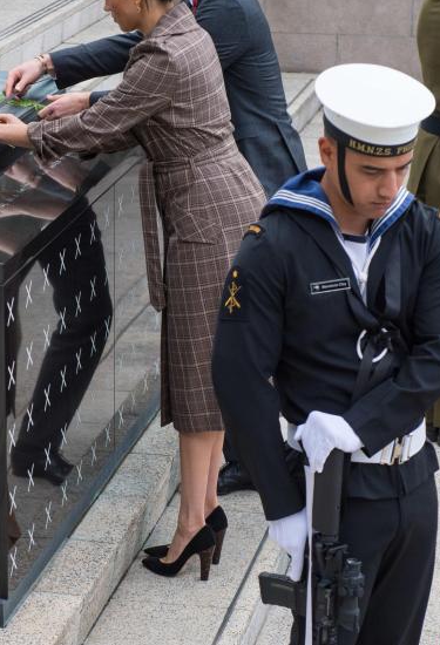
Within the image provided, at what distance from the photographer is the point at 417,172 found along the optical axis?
598 centimetres

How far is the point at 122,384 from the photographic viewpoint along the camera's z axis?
17.5 feet

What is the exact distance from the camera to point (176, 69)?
4.09m

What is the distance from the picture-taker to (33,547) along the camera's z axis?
425 centimetres

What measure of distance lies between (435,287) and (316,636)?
787 mm

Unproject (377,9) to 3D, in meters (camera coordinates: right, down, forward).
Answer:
(1.09, -2.16, 10.40)

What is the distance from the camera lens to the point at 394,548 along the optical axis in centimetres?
323

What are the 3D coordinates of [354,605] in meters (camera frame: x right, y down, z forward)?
(0.28, 0.59, 3.04)

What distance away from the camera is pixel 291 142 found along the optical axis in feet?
16.6

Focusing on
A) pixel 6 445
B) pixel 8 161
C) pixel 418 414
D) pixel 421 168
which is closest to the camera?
pixel 418 414

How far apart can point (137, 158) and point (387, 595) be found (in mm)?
2484

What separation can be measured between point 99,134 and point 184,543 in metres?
1.34

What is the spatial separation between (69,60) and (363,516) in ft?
7.68

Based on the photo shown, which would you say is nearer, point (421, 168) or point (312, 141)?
point (421, 168)

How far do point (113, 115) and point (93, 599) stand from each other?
140cm

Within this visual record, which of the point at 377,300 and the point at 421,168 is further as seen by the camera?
the point at 421,168

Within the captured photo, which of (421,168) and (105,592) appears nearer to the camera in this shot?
(105,592)

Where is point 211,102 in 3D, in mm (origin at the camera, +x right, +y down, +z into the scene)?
(-23, -626, 4271)

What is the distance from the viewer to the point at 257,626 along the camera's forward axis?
4.57m

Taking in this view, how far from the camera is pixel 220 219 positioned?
172 inches

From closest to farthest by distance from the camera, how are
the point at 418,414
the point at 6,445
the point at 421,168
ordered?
the point at 418,414 → the point at 6,445 → the point at 421,168

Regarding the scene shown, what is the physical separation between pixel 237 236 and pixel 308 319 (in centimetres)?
135

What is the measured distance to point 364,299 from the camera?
313cm
